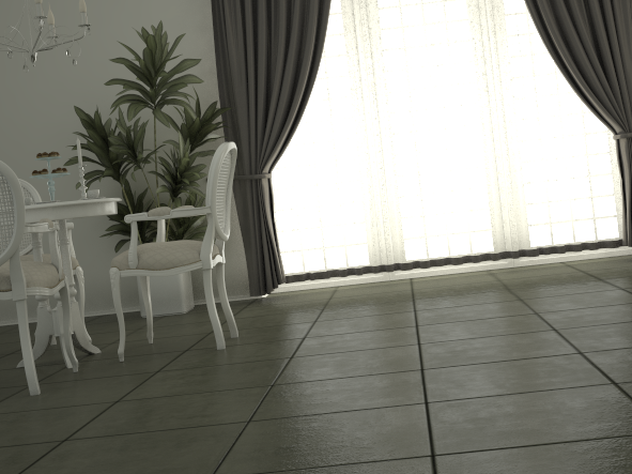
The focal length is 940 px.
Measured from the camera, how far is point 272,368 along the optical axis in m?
4.12

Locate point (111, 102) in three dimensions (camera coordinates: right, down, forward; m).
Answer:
(-1.60, -1.06, 7.45)

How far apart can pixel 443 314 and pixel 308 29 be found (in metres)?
2.78

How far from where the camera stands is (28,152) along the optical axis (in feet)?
24.7

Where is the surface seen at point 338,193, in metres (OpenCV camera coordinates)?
(0.17, -0.34, 7.23)

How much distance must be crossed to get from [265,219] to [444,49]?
1.90 metres

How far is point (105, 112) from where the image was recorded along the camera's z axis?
746 cm

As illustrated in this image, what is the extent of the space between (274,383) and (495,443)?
4.59 feet

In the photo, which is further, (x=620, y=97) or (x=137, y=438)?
(x=620, y=97)

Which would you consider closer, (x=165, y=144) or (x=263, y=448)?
(x=263, y=448)

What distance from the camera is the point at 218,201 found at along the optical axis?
196 inches

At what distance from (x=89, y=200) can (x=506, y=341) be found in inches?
86.2

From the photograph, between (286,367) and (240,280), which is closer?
(286,367)

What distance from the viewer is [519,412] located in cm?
282

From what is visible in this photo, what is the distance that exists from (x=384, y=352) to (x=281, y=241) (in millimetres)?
3255

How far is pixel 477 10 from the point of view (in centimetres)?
712

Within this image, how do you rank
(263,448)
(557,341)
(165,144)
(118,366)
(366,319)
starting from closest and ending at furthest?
(263,448) < (557,341) < (118,366) < (366,319) < (165,144)

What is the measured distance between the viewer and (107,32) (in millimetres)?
7429

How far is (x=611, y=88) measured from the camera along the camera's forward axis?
22.5 feet

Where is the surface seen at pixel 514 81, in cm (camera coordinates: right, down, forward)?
(152, -118, 708)

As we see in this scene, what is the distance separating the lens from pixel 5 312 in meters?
7.60

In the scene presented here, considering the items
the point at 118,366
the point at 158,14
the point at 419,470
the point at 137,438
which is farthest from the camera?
the point at 158,14

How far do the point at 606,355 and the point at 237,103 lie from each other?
4.23 m
